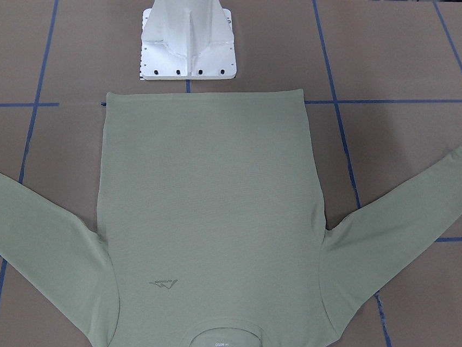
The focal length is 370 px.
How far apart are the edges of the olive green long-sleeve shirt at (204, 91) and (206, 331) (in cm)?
60.7
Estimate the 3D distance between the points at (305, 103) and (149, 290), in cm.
63.3
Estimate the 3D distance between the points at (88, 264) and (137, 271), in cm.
10.5
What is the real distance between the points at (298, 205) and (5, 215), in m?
0.67
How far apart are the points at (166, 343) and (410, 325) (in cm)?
50.7
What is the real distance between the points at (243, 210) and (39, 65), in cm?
68.8
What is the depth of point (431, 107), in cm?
102.7
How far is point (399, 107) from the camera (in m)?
1.02
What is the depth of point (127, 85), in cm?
101.4
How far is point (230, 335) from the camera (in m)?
0.76
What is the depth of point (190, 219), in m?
0.86
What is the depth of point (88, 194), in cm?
87.9
